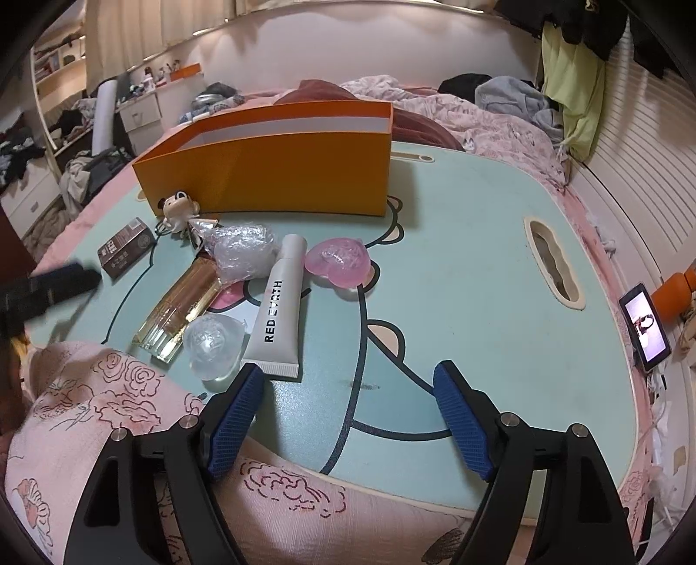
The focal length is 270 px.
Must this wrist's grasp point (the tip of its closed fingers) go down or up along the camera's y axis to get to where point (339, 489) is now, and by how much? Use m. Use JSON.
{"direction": "down", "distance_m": 0.035}

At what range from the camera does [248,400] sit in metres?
0.093

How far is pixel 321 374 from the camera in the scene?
4.83 inches

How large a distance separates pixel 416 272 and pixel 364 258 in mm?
36

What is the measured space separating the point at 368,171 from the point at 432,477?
0.179 metres

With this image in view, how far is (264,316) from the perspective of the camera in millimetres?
128

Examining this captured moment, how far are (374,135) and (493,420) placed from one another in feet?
0.532

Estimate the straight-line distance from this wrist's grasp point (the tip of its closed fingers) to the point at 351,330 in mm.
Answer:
20

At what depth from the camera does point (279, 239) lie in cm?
18.6

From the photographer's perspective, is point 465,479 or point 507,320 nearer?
point 465,479

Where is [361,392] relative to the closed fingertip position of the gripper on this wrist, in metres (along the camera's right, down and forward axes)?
(0.005, 0.008, -0.013)

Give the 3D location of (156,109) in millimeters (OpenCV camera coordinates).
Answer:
(-1016, -988, 874)

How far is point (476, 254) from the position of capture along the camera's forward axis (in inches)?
6.76

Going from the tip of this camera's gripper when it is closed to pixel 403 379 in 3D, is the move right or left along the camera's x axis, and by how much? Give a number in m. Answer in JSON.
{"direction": "right", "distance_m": 0.025}

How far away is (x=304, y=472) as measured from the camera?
3.57 inches

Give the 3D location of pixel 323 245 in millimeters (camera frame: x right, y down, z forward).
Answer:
(-15, -30, 156)

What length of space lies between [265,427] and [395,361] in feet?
0.226

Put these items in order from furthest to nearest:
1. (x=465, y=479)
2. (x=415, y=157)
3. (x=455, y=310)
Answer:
(x=415, y=157) → (x=455, y=310) → (x=465, y=479)

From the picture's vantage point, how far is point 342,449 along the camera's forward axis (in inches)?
3.95

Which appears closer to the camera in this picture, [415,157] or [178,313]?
[178,313]

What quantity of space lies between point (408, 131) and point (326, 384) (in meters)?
0.333

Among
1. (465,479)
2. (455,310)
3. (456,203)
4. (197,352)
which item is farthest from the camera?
(456,203)

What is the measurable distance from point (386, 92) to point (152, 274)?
3.204 ft

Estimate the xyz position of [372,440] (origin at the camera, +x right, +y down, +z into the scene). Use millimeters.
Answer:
(10, 62, 103)

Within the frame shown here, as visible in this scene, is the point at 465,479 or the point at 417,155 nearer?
the point at 465,479

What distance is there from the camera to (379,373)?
0.400ft

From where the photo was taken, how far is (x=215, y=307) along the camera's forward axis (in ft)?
0.488
